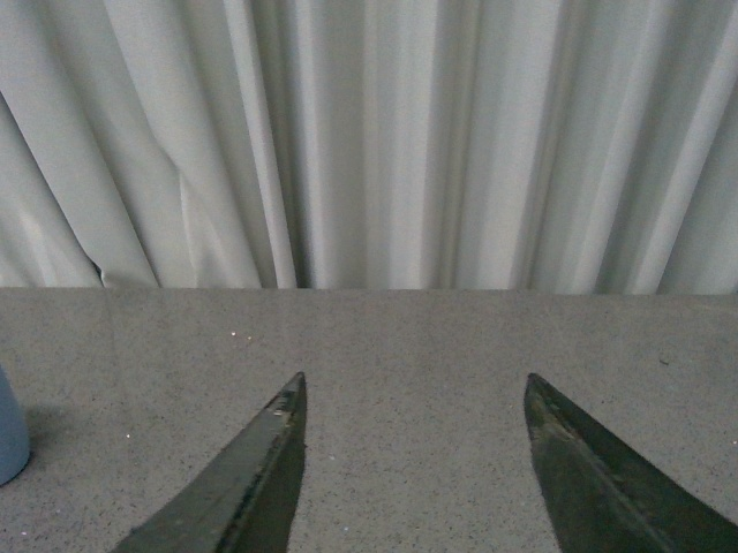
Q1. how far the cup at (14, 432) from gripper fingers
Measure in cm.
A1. Close to 44cm.

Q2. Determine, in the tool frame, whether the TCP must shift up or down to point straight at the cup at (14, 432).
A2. The gripper should go down.

